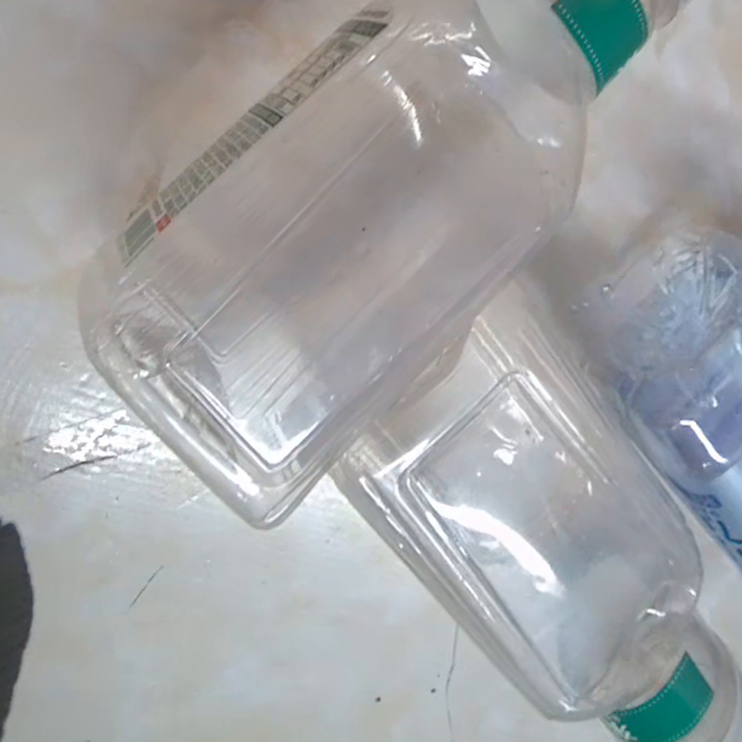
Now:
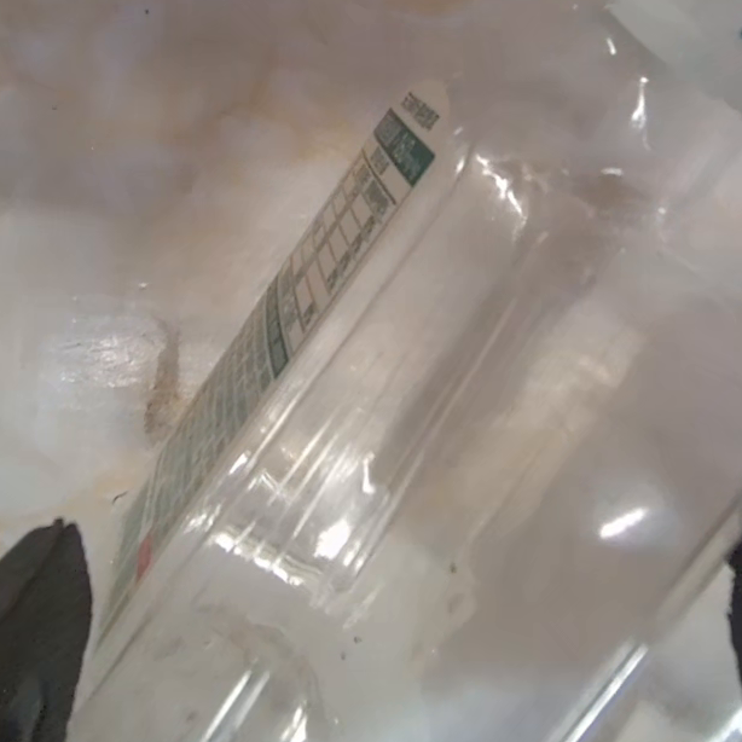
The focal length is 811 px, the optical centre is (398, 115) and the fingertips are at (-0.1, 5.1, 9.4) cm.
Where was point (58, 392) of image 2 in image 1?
[68, 191]
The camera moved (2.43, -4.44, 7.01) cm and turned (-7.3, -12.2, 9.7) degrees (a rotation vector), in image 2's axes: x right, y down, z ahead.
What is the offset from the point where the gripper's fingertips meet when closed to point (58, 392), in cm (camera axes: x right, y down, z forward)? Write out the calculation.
In image 1: (68, 191)
Lens distortion: small
With the camera's turn undone = (68, 191) rotated by (7.3, 12.2, -9.7) degrees = (264, 123)
Disparity in y = 123 - 392 = -269 px
Pixels from centre = 123 - 115 = 8 px
Depth = (focal length × move down - pixels from centre × move ahead) / disparity = (811 × (-4.44) - 8 × 7.01) / (-269) = (-3600.84 - 56.08) / (-269) = -3656.92 / (-269) = 13.6 cm
Right of the camera ≈ -5.7 cm
Down from the camera ≈ 4.4 cm
Offset = (right, down, depth) - fingertips = (-5.7, 4.4, 13.6) - (-0.1, 5.1, 9.4) = (-5.6, -0.7, 4.2) cm
Between the fingers? no
